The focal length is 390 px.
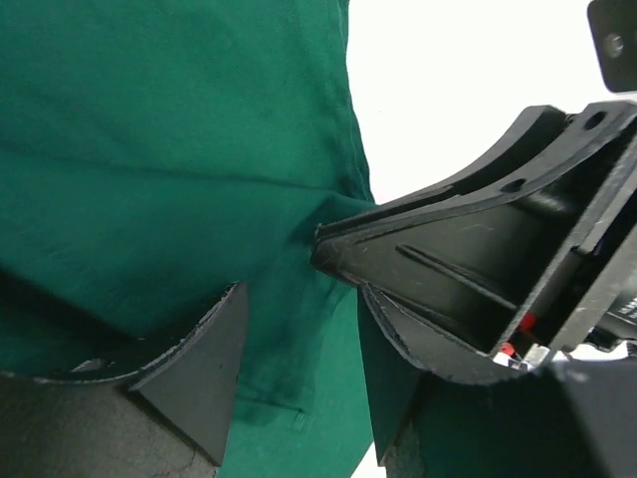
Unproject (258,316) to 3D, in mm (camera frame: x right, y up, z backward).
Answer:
(-25, -32, -172)

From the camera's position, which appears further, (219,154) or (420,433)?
(219,154)

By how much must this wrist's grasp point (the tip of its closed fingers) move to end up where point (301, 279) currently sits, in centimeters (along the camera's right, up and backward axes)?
(-0.2, 0.0, -4.1)

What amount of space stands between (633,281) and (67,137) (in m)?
0.194

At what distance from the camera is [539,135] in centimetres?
16.4

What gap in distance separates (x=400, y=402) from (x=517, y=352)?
0.324 feet

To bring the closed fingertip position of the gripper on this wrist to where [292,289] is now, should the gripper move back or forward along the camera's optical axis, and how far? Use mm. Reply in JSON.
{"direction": "forward", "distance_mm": 38}

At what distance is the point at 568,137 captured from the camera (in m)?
0.137

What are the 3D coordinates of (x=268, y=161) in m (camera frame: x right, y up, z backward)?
(-0.021, 0.035, -0.168)

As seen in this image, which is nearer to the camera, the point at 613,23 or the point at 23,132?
the point at 23,132

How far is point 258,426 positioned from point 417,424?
0.448 ft

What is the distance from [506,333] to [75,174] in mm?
153

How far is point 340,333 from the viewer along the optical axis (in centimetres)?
22.0

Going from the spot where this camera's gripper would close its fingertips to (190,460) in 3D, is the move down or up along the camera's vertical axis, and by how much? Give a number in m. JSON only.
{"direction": "down", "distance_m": 0.030}

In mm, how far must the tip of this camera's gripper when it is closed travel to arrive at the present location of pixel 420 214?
53

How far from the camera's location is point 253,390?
175mm

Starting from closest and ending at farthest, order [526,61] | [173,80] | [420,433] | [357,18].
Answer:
[420,433] → [173,80] → [357,18] → [526,61]

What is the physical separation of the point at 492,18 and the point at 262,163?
342mm

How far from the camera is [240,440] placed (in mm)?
172

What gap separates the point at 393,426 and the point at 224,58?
5.23 inches

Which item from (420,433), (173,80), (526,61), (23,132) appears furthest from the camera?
(526,61)

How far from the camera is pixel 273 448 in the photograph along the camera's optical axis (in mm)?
191

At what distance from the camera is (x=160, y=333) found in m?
0.094

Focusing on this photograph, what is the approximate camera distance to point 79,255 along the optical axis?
114 millimetres

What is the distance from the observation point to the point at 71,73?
4.22 inches

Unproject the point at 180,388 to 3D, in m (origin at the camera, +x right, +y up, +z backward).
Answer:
(-0.027, -0.029, -0.077)

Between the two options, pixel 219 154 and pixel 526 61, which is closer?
pixel 219 154
